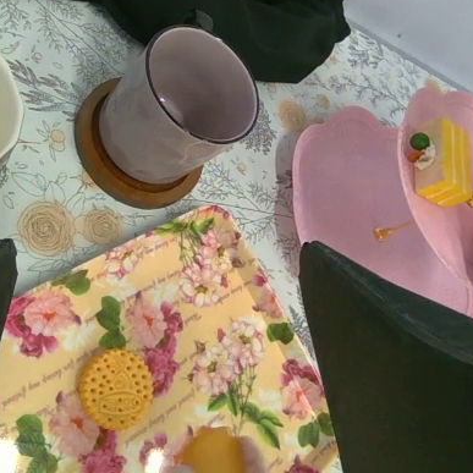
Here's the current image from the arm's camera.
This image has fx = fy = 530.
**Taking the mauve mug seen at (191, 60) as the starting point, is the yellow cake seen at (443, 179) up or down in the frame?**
down

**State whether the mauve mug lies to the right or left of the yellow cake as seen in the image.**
left

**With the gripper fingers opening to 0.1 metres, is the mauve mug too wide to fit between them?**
no

